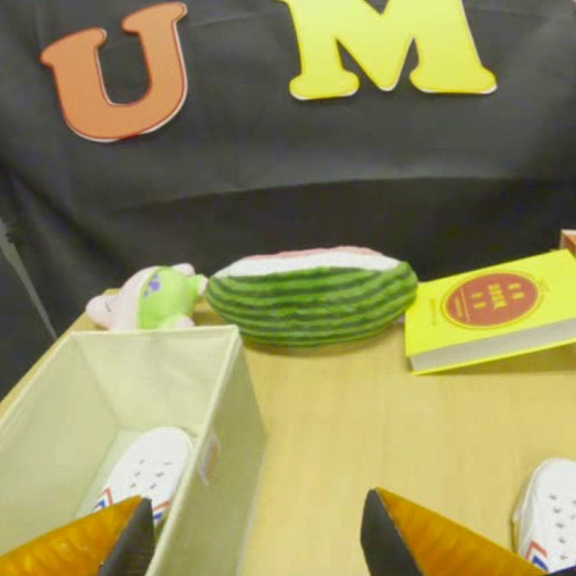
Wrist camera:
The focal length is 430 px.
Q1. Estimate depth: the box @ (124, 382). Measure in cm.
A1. 46.8 centimetres.

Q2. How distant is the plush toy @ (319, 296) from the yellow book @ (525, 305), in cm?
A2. 27.2 centimetres.

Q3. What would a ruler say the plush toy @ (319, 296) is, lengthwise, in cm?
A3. 29.1 centimetres.

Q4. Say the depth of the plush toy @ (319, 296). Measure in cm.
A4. 53.8 centimetres.

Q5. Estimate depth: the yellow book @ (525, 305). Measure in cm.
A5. 47.9 centimetres.

